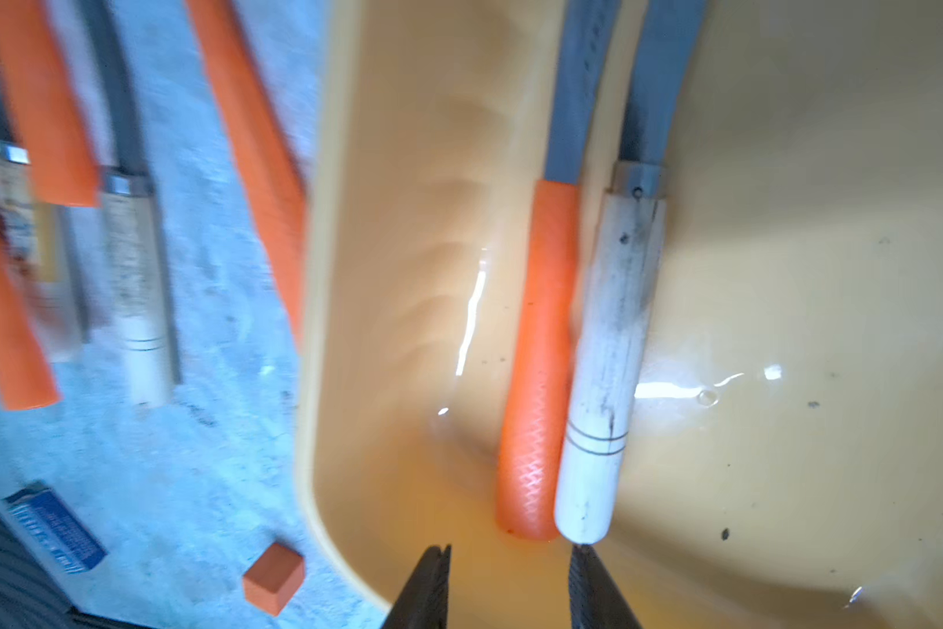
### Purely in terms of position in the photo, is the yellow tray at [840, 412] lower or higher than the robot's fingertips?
Higher.

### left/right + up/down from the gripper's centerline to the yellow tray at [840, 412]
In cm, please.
Right: 11.7 cm; up: 0.7 cm.

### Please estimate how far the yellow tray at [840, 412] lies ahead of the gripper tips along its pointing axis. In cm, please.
5.0 cm.

